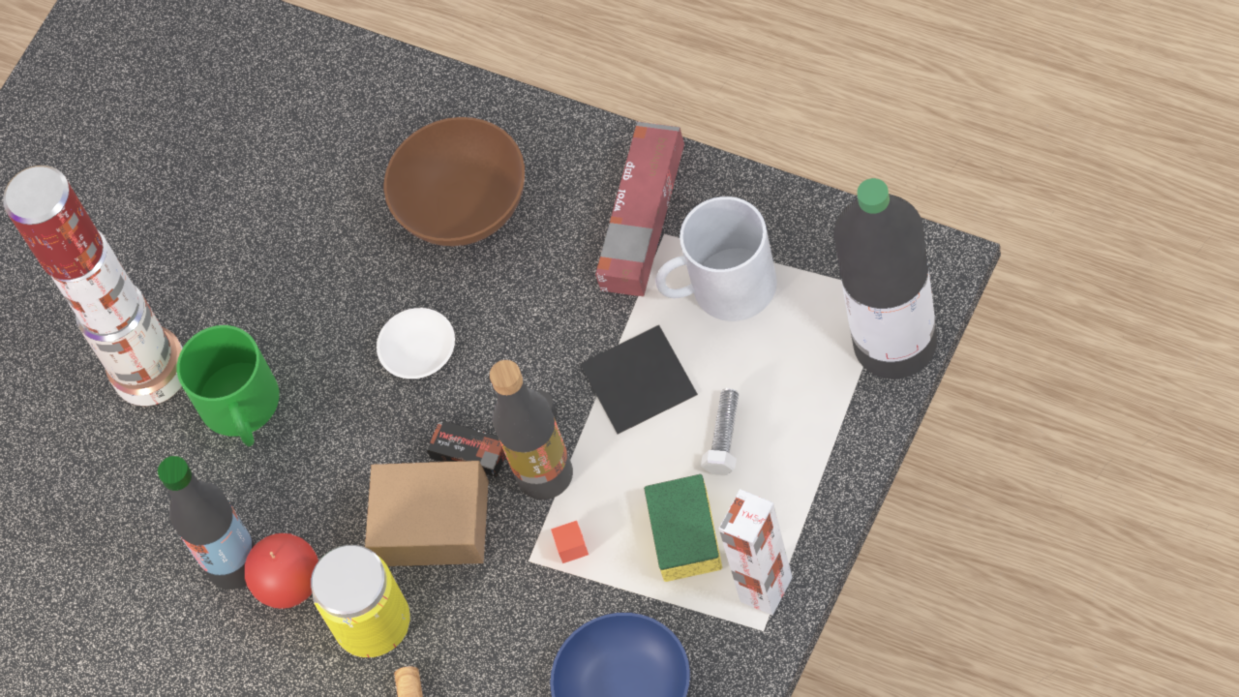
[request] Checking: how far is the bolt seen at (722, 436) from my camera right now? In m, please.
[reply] roughly 3.13 metres
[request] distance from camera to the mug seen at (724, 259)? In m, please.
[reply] roughly 3.25 metres
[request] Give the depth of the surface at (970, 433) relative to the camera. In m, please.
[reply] roughly 3.93 metres
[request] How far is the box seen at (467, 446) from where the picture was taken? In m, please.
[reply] roughly 3.18 metres
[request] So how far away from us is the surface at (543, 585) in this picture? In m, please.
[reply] roughly 3.11 metres
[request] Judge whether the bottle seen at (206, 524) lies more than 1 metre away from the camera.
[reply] yep
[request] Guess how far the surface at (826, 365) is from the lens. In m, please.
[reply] roughly 3.18 metres
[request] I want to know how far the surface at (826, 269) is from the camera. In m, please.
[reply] roughly 3.24 metres
